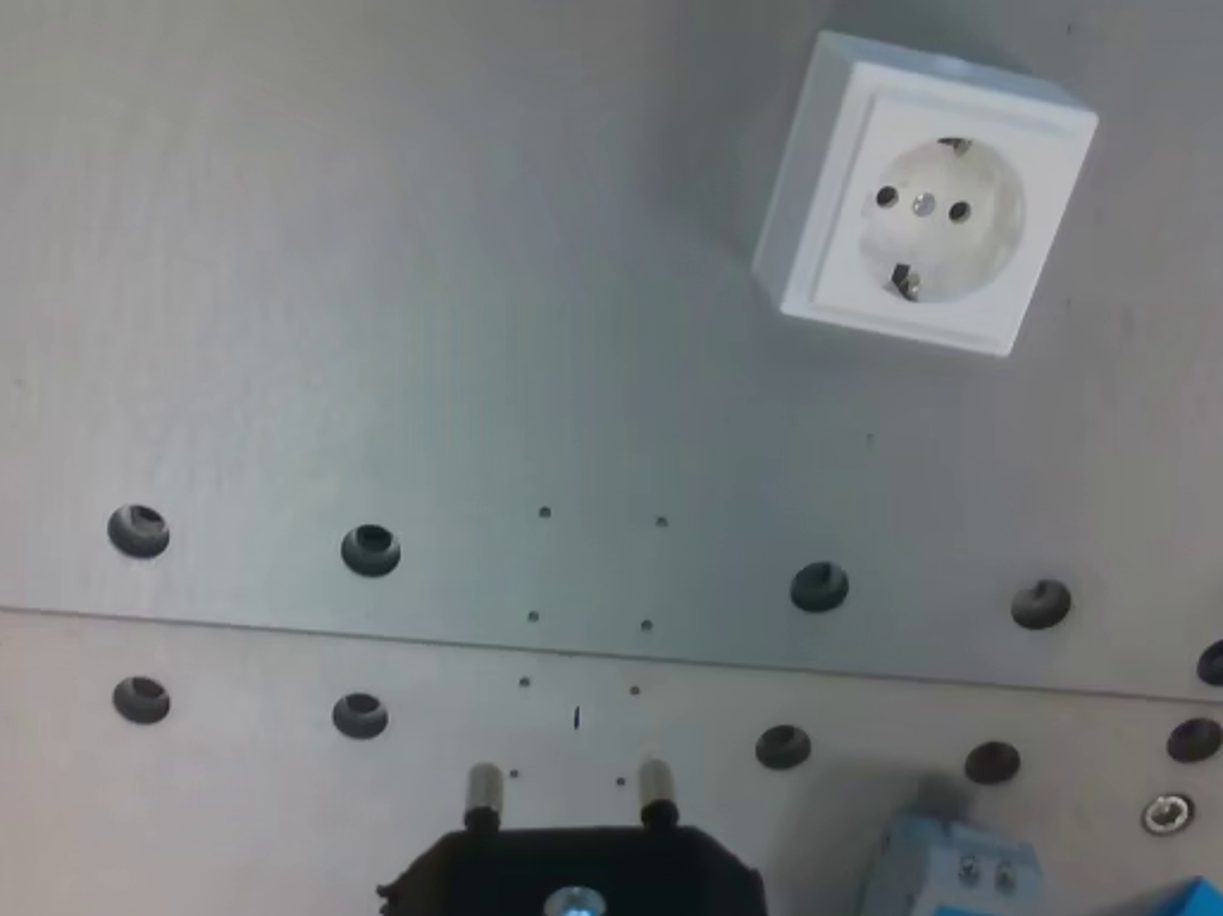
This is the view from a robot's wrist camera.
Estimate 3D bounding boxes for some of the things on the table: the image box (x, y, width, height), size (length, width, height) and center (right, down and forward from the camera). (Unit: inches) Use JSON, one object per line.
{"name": "white power socket", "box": [753, 33, 344, 322], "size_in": [2.4, 2.4, 2.1], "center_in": [2.9, -2.7, 15.0]}

